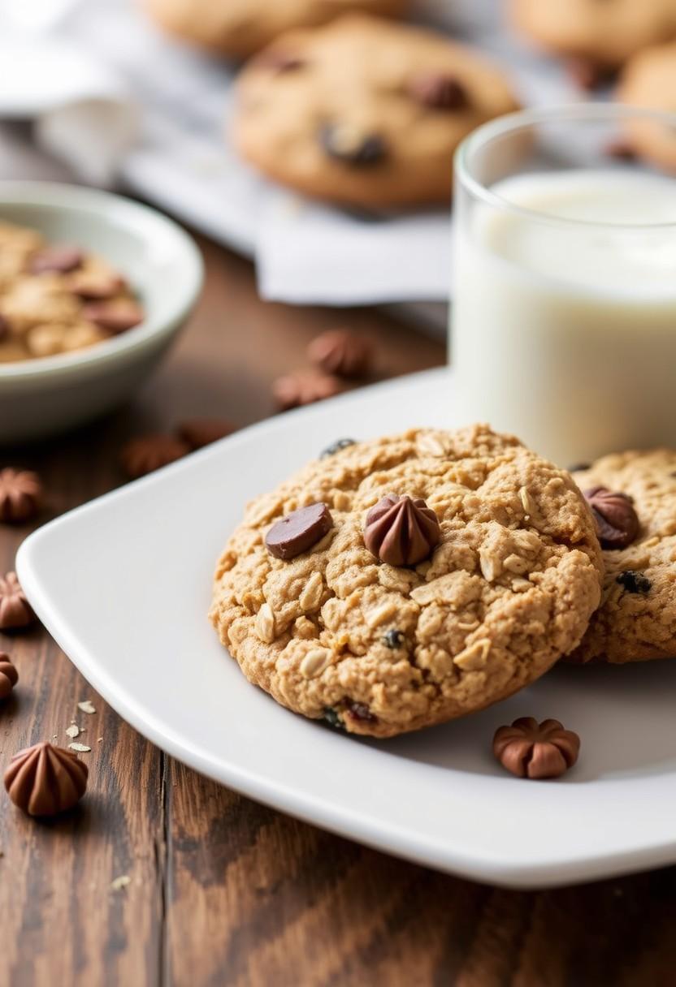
the oatmeal cookie @ (418, 609) grasp width = 7.5 centimeters.
longest extent of the chocolate chip @ (298, 531) = 1.5 centimeters.
est. length of the blurred background cookie @ (366, 112) = 9.0 centimeters.
far object the blurred background cookie @ (366, 112) vs the chocolate chip @ (298, 531) = The blurred background cookie.
the scattered chocolate chip @ (535, 748) long side = 1.6 centimeters.
the oatmeal cookie @ (418, 609) depth (from camera) = 35.3 centimeters.
